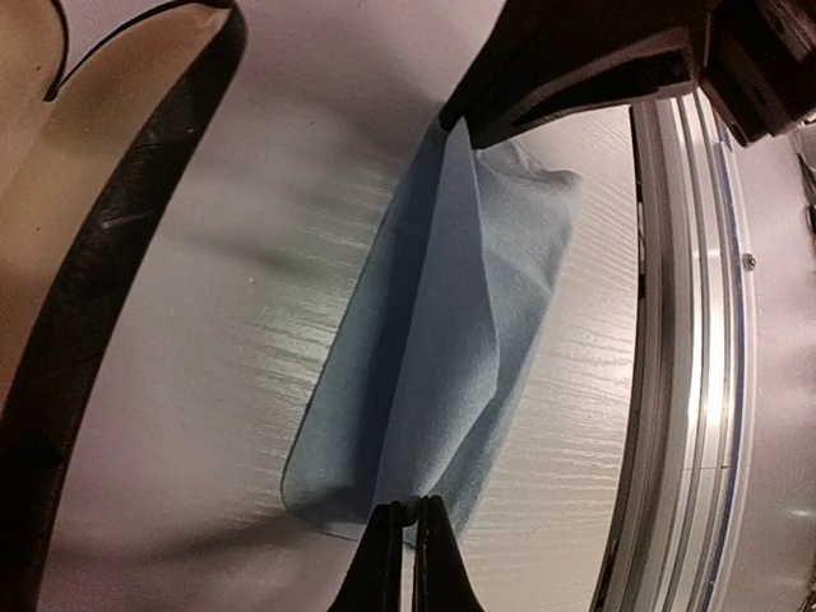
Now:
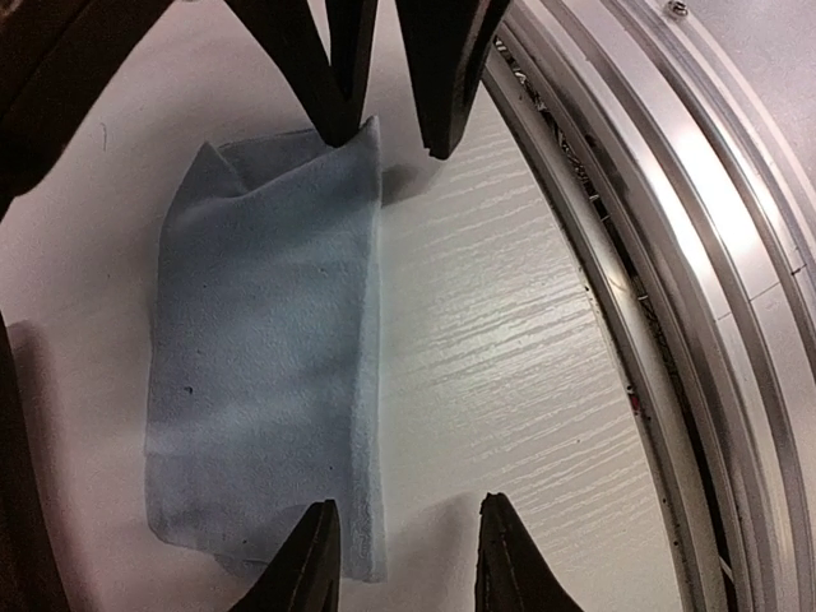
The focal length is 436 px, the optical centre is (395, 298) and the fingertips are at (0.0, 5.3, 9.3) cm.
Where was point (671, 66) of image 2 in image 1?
[729, 301]
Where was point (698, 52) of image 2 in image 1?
[746, 303]
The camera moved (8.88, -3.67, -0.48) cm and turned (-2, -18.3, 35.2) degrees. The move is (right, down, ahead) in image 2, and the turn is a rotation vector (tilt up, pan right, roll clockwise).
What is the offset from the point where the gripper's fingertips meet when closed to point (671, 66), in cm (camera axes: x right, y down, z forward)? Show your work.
In image 1: (729, 301)
Lens distortion: too large to triangulate
Depth by eye ≈ 13.2 cm
Right of the camera ≈ 10.9 cm
Down from the camera ≈ -9.2 cm
Offset = (right, down, depth) − fingertips = (10.9, -9.2, 13.2) − (0.0, 5.3, 9.3) = (10.9, -14.5, 3.9) cm
Between the fingers? no
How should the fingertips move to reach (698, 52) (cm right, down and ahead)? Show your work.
In image 1: (746, 303)
Lens distortion: too large to triangulate
Depth by eye ≈ 13.2 cm
Right of the camera ≈ 12.7 cm
Down from the camera ≈ -10.3 cm
Offset = (right, down, depth) − fingertips = (12.7, -10.3, 13.2) − (0.0, 5.3, 9.3) = (12.7, -15.6, 3.9) cm
Between the fingers? no
